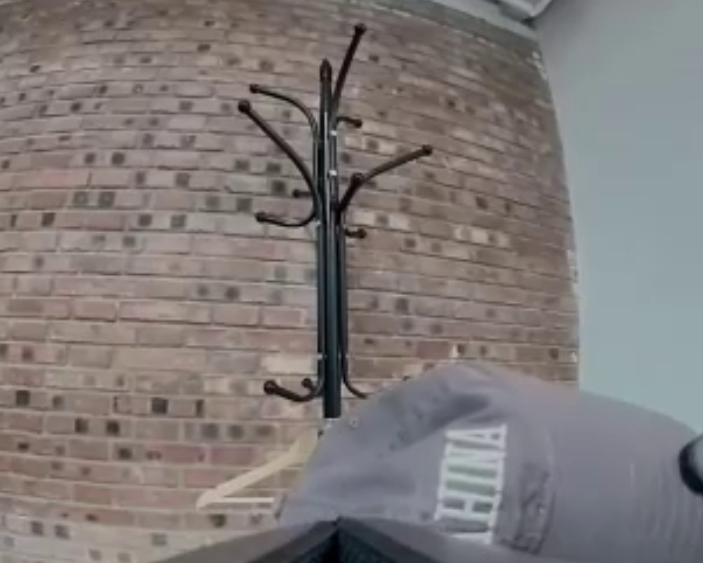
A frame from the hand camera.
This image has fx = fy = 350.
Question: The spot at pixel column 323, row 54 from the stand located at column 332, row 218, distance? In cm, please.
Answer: About 80.4cm

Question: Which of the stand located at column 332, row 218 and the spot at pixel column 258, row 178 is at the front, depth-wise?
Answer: The stand located at column 332, row 218

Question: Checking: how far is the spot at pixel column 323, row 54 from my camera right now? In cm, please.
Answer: About 114.5cm

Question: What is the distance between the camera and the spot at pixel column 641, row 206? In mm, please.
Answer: About 1050mm

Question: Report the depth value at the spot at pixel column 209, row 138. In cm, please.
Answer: About 97.3cm

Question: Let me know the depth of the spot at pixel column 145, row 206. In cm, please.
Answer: About 88.4cm

